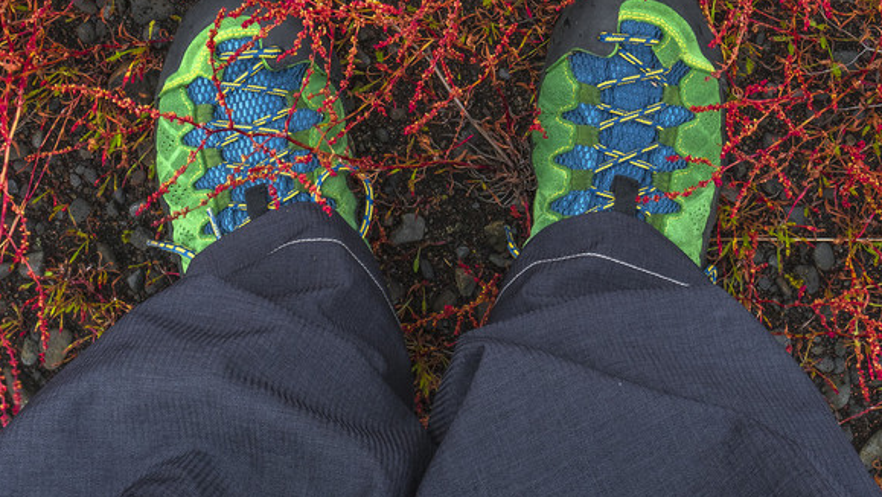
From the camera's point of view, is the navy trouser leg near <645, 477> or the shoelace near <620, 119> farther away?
the shoelace
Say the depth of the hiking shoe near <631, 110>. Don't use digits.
five hundred eighty-three millimetres
